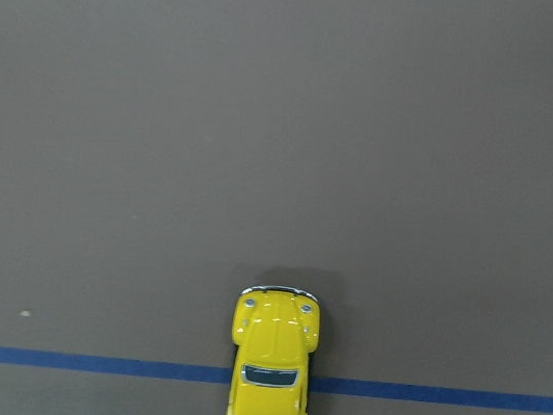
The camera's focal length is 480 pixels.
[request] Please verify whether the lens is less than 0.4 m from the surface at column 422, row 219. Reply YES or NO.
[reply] YES
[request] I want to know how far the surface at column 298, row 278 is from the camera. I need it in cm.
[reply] about 28.8 cm
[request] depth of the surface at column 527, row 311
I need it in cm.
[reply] about 28.6 cm
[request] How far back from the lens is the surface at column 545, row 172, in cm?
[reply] about 27.6 cm
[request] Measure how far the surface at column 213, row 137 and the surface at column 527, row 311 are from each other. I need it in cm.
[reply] about 21.4 cm
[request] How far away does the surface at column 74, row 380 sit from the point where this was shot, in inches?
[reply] about 11.9 in
